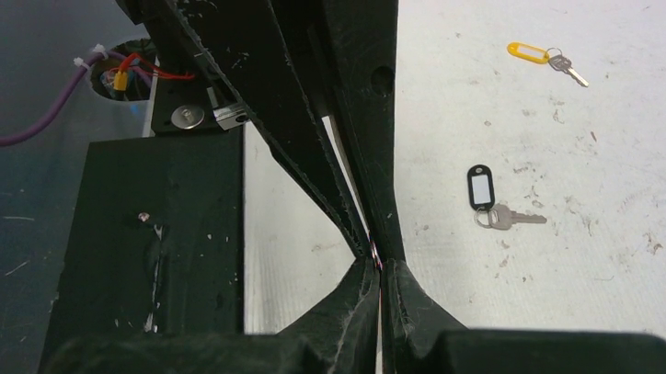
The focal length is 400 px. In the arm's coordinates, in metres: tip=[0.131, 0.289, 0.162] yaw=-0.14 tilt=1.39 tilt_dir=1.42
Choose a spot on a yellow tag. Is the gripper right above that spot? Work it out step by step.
Yellow tag: pixel (523, 51)
Where the gripper would land: (371, 355)
Gap right in the image ≈ 0.171 m
Gap up in the image ≈ 0.339 m
Image right, in the arm's axes = (cos(yaw), sin(yaw)) = (cos(-0.14), sin(-0.14)) = (0.990, -0.140)
Image up, in the arm's axes = (-sin(yaw), cos(yaw)) = (0.140, 0.990)
Move = gap right * image right + gap up * image up = 0.171 * (0.990, -0.140) + 0.339 * (0.140, 0.990) = (0.217, 0.312) m
Goal = tip + move = (0.131, 0.289) + (0.217, 0.312) = (0.348, 0.601) m
Distance to move = sqrt(0.217^2 + 0.312^2) = 0.380 m
Lined up (within 0.02 m)? 0.380 >= 0.02, so no
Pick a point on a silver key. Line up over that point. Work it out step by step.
Silver key: pixel (559, 62)
Where the gripper would land: (371, 355)
Gap right in the image ≈ 0.212 m
Gap up in the image ≈ 0.325 m
Image right, in the arm's axes = (cos(yaw), sin(yaw)) = (cos(-0.14), sin(-0.14)) = (0.990, -0.140)
Image up, in the arm's axes = (-sin(yaw), cos(yaw)) = (0.140, 0.990)
Move = gap right * image right + gap up * image up = 0.212 * (0.990, -0.140) + 0.325 * (0.140, 0.990) = (0.255, 0.292) m
Goal = tip + move = (0.131, 0.289) + (0.255, 0.292) = (0.386, 0.581) m
Distance to move = sqrt(0.255^2 + 0.292^2) = 0.388 m
Already lined up (within 0.02 m)? 0.388 >= 0.02, so no
